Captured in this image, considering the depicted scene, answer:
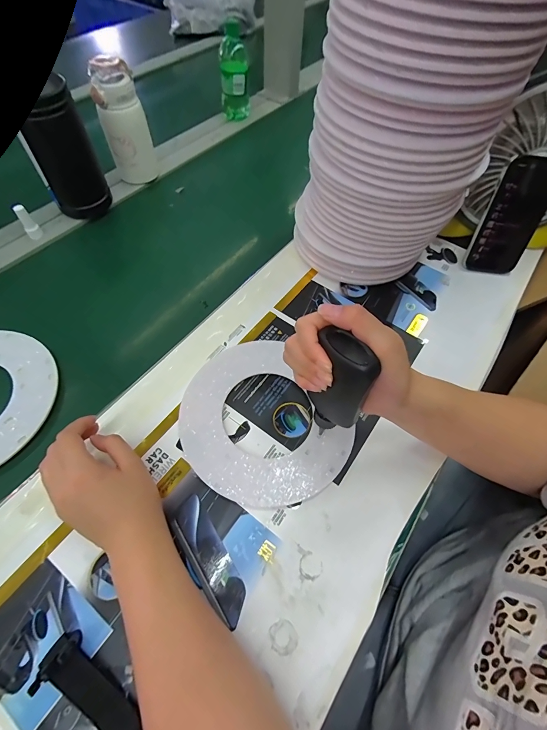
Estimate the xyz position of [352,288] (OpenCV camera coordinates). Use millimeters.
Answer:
(117, -113, 487)

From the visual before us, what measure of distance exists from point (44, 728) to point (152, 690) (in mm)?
96

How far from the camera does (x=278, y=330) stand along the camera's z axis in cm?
44.3

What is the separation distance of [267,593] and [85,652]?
0.494 feet

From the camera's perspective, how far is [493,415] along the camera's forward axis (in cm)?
30.4

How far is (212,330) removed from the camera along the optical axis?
1.429 feet

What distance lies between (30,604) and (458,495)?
1.689ft

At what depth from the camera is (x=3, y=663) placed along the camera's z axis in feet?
0.86

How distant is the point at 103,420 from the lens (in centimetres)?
34.6

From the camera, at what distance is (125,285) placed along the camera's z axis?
24.52 inches

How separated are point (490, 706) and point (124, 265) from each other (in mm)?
704

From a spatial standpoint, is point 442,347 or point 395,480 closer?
point 395,480

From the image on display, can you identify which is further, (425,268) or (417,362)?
(425,268)

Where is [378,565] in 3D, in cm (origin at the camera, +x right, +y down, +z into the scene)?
(9.8, 18.8, 30.8)

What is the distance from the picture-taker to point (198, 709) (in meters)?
0.22

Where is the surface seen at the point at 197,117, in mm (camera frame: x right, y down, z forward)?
(-230, -754, 1003)

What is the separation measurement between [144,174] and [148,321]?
267mm

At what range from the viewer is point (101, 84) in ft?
1.60

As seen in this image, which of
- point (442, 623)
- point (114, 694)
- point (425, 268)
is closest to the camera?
point (114, 694)

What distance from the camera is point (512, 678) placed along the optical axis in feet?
0.67

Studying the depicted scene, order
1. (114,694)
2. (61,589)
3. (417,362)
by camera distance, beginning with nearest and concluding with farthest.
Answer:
(114,694) → (61,589) → (417,362)

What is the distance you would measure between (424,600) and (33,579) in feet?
1.28

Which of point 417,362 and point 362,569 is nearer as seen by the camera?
point 362,569
